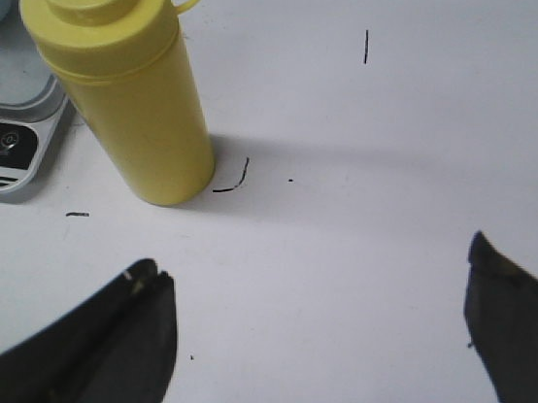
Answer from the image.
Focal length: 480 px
Q: which direction should the gripper slide sideways so it gets farther from the bottle located at (x=98, y=10)?
A: Right.
Q: Is the gripper located right or left of the scale located at (x=33, y=99) in the camera view?
A: Right.
Q: What vertical direction in the picture is the bottle located at (x=98, y=10) from the scale located at (x=33, y=99), up or down?
A: Up.
Q: For the scale located at (x=33, y=99) to reach the bottle located at (x=98, y=10), which depth direction relative to the camera is needed: farther or closer?
A: Closer.
